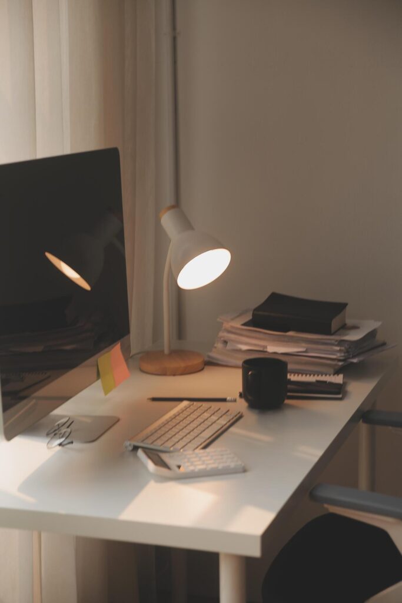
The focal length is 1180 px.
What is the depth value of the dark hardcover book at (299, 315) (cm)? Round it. 284 cm
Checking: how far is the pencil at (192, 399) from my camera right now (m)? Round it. 2.59 m
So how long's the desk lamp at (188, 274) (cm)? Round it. 37 cm
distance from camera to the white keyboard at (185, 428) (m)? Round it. 2.36 m
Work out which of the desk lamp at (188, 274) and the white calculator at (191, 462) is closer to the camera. The white calculator
